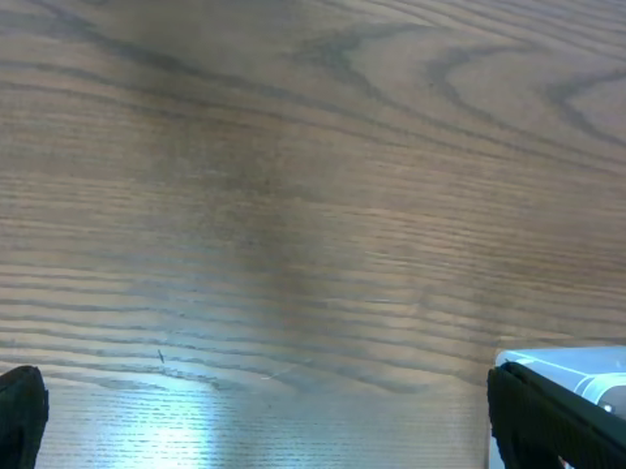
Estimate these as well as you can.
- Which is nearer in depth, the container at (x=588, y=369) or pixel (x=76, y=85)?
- Pixel (x=76, y=85) sits closer.
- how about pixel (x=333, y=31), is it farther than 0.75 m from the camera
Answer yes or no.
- no
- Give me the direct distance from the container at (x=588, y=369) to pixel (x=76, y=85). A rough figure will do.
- Close to 0.46 m.
